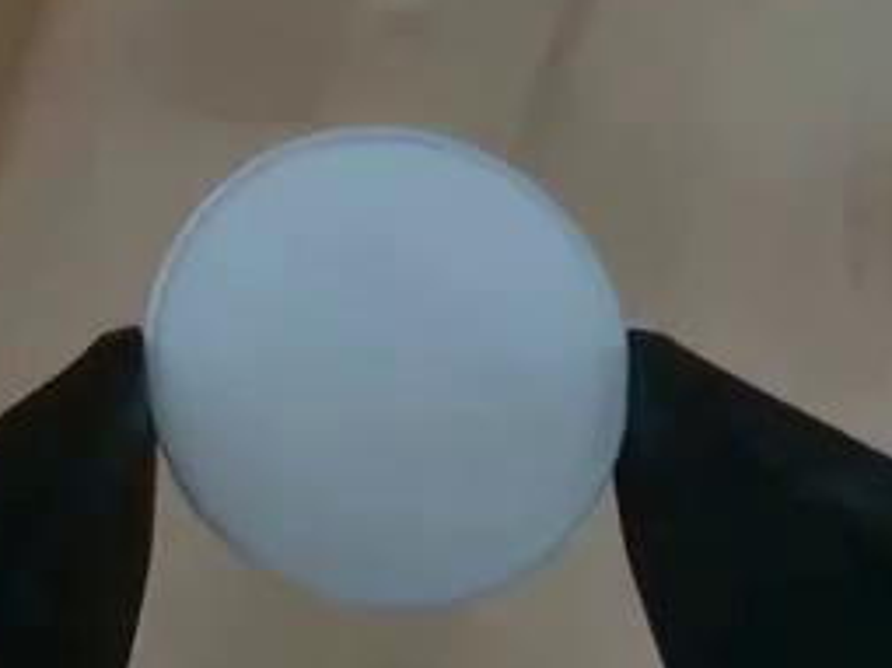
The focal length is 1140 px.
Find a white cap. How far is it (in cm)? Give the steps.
Location: (379, 327)
Edge pixels: (148, 368), (624, 368)
Apparent size = 624 - 148 = 476 px
Physical size ~ 4.3 cm
Distance from the camera = focal length * physical size / apparent size = 1140 * 4.3 / 476 = 10.3 cm
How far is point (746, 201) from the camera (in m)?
0.258
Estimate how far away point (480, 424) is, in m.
0.100
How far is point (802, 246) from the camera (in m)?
0.254
